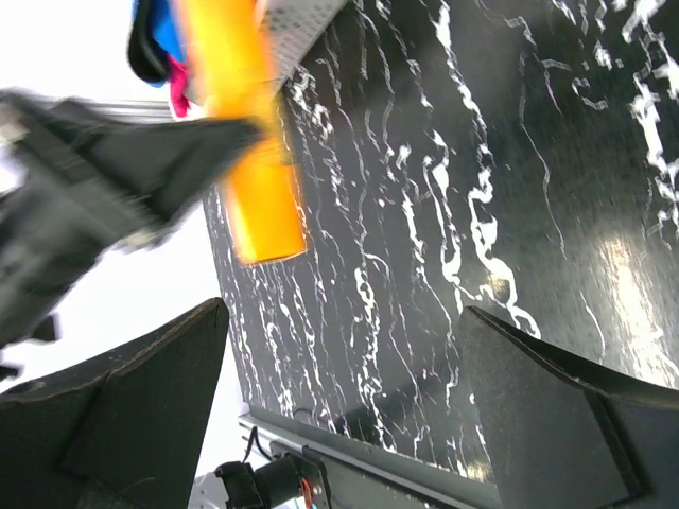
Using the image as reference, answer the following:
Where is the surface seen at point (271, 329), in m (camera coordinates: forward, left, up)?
(0.689, 0.120, -0.116)

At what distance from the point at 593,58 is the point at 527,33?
0.156ft

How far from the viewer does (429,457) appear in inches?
15.74

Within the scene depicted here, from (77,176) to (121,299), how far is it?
2.394 ft

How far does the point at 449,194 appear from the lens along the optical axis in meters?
0.330

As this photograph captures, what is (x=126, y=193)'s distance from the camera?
0.219 meters

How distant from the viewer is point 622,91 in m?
0.220

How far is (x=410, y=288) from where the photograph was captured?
1.268ft

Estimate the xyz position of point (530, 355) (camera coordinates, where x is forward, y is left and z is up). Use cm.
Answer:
(9.3, -4.2, -2.2)

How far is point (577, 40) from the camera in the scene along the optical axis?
0.235m

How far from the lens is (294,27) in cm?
39.2

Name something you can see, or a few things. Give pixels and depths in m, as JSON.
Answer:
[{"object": "held box", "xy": [249, 159], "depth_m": 0.245}]

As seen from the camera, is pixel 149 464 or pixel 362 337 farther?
pixel 362 337

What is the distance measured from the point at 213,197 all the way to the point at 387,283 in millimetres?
546

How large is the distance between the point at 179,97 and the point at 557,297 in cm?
45.5

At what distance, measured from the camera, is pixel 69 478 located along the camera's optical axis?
6.7 centimetres

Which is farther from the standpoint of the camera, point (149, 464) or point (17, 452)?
point (149, 464)

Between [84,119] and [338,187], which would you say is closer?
[84,119]
